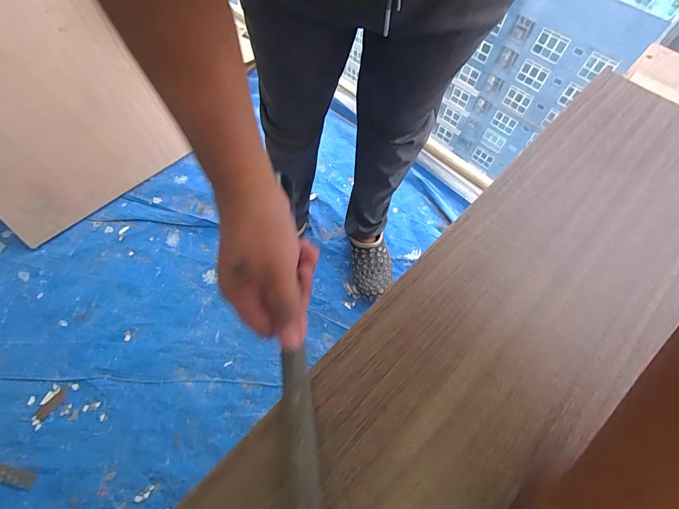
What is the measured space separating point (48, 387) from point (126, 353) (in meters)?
0.181

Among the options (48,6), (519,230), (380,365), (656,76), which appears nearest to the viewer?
(380,365)

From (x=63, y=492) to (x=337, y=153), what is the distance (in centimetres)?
105.6

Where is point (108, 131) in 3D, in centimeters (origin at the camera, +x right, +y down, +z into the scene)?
(-63.6, -33.9, 93.8)

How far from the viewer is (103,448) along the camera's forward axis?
77.4 cm

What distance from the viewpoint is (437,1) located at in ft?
1.371

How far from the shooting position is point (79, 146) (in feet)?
2.973

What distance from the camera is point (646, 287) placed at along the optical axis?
29.3 cm

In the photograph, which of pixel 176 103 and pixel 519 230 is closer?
pixel 176 103

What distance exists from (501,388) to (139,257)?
94.7 centimetres

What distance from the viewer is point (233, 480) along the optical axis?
22.9 cm

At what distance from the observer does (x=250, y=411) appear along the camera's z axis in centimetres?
81.6

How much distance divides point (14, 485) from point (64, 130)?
82.1 centimetres

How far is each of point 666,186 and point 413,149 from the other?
1.408ft

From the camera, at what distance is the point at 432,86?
0.551 m

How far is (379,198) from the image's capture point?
0.825m

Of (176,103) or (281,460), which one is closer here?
(281,460)

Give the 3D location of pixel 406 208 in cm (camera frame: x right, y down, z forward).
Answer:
(19.2, -13.5, 104.7)

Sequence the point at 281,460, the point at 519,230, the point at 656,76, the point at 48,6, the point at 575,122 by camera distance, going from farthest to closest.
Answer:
the point at 48,6
the point at 656,76
the point at 575,122
the point at 519,230
the point at 281,460

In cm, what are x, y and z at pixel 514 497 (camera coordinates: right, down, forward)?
(10.5, 14.7, 23.1)

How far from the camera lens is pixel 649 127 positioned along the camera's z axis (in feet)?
1.188

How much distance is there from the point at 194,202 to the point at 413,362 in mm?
917
